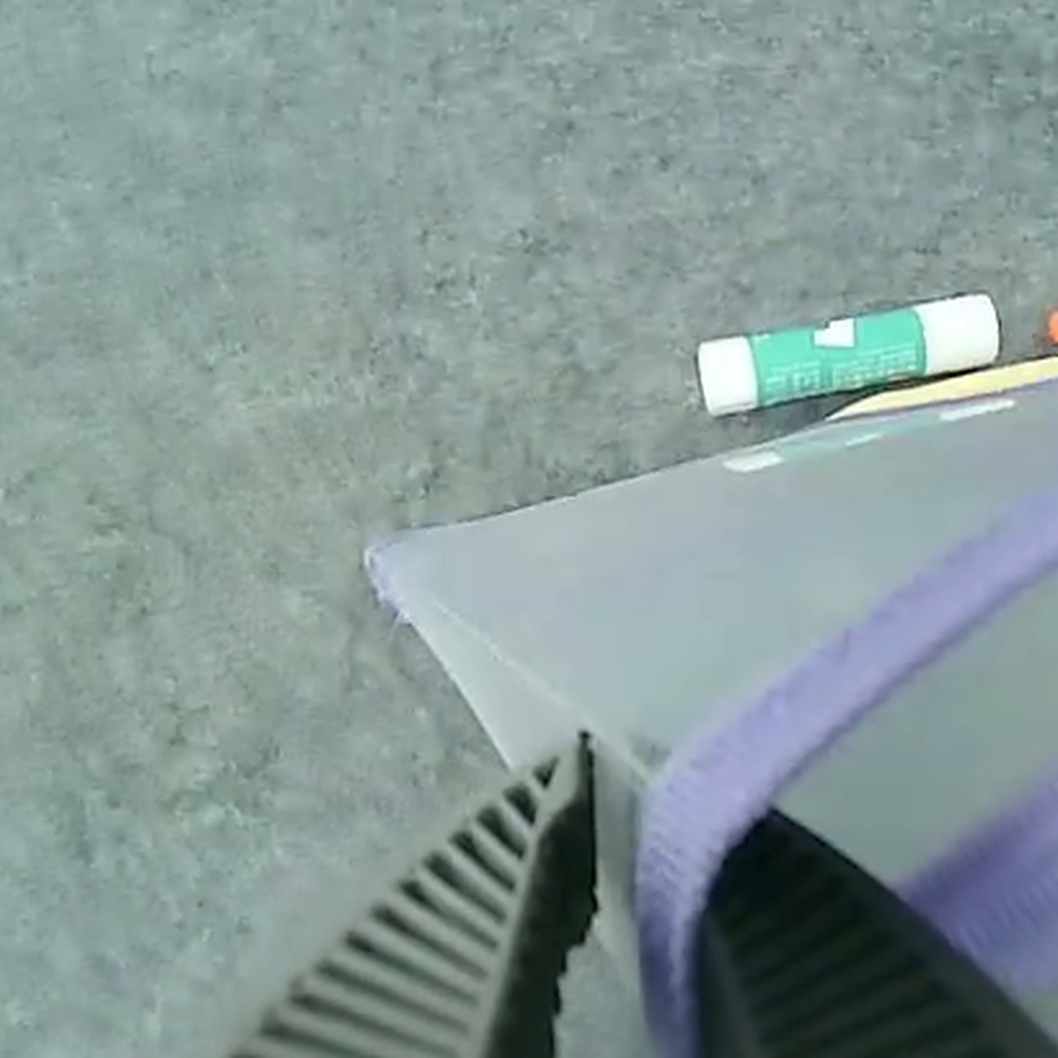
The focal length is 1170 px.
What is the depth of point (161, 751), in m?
0.285
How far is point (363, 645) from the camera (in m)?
0.297
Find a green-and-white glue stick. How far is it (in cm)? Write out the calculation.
Location: (950, 334)
Opposite edges: (702, 380), (997, 326)
Apparent size = √((997 − 702)² + (380 − 326)²) = 300 px
Physical size ≈ 8.2 cm
Depth = focal length × physical size / apparent size = 1170 × 8.2 / 300 = 32.0 cm
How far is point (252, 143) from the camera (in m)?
0.362
